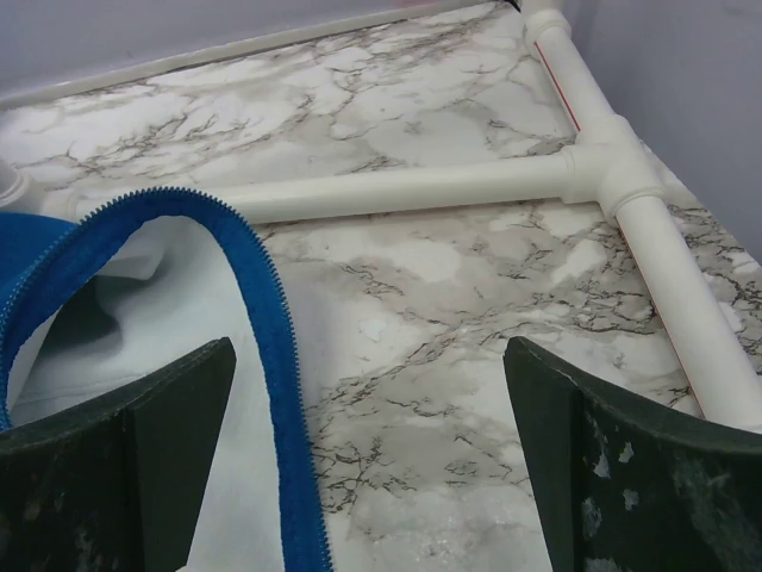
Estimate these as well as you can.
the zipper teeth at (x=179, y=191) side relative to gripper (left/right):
Left
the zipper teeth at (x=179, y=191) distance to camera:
20.3 centimeters
